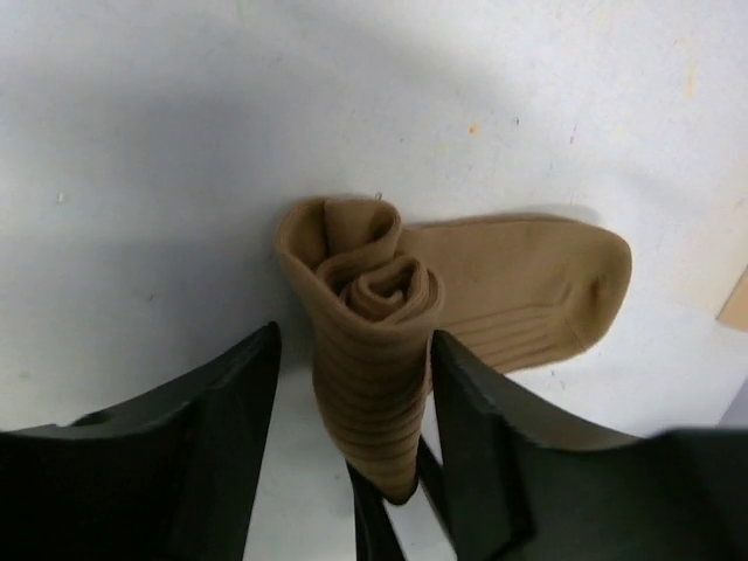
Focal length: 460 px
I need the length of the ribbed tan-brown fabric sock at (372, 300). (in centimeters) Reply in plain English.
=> The length of the ribbed tan-brown fabric sock at (372, 300) is about 9.8 cm.
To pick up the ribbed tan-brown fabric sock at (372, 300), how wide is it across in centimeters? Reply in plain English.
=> From the image, the width of the ribbed tan-brown fabric sock at (372, 300) is estimated at 3.8 cm.
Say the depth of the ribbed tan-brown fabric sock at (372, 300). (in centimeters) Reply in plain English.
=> In camera coordinates, the ribbed tan-brown fabric sock at (372, 300) has a depth of 13.4 cm.
